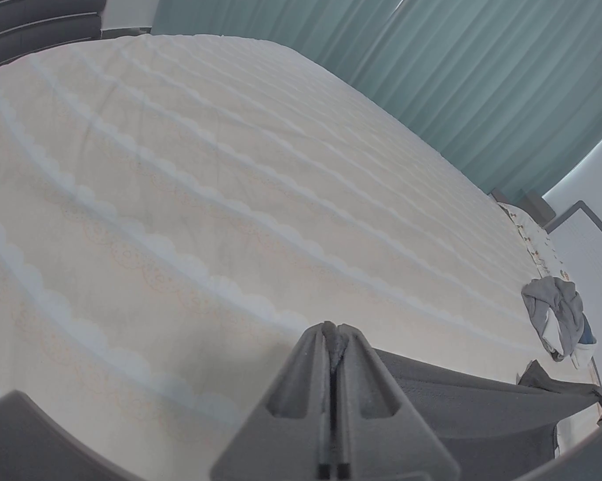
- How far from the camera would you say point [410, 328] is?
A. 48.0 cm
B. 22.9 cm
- B.
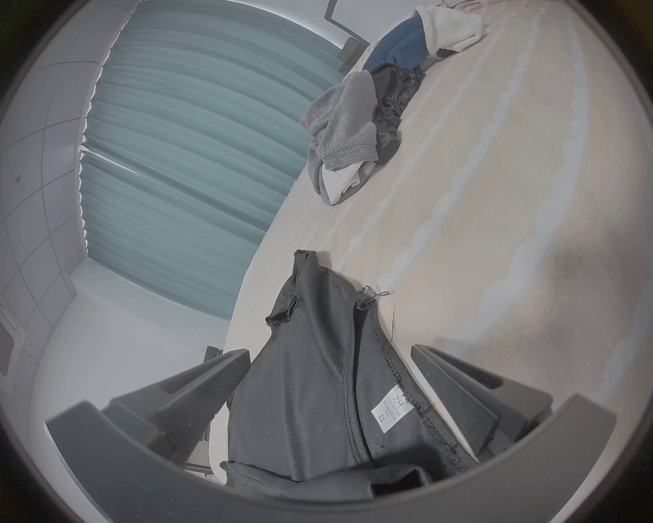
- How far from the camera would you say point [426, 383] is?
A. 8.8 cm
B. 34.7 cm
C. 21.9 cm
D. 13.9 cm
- A.
